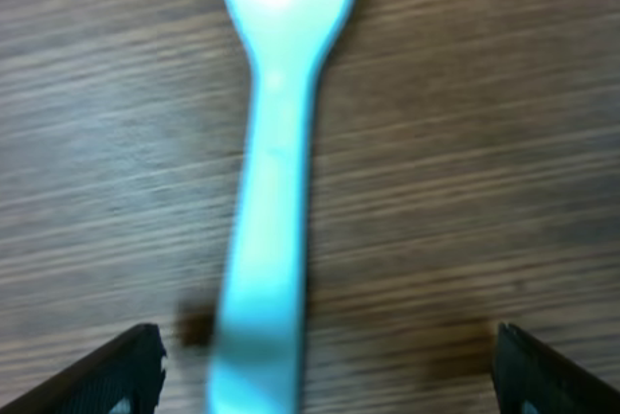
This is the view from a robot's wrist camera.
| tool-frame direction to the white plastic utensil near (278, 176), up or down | Up. |
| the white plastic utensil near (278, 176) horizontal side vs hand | Left. |
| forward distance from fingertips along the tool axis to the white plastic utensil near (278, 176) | 20 millimeters. |
